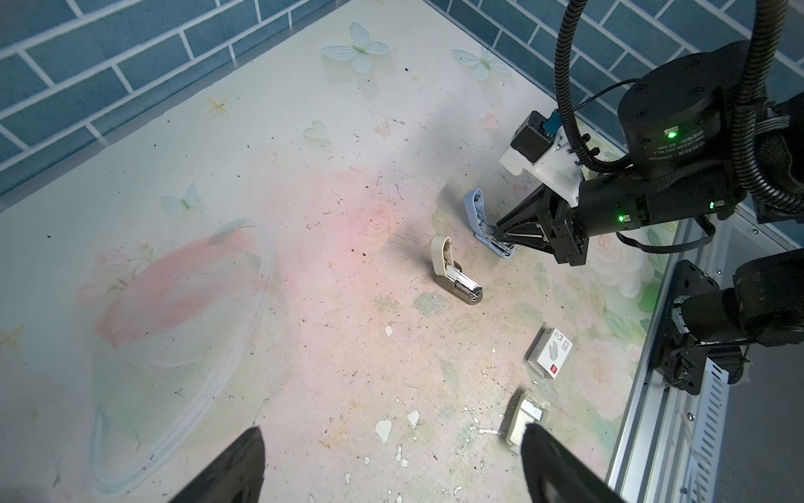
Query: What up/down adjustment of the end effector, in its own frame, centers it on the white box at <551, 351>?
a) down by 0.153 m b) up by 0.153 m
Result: a
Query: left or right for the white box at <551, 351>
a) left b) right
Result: b
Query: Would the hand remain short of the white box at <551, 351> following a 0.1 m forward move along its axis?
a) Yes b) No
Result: a
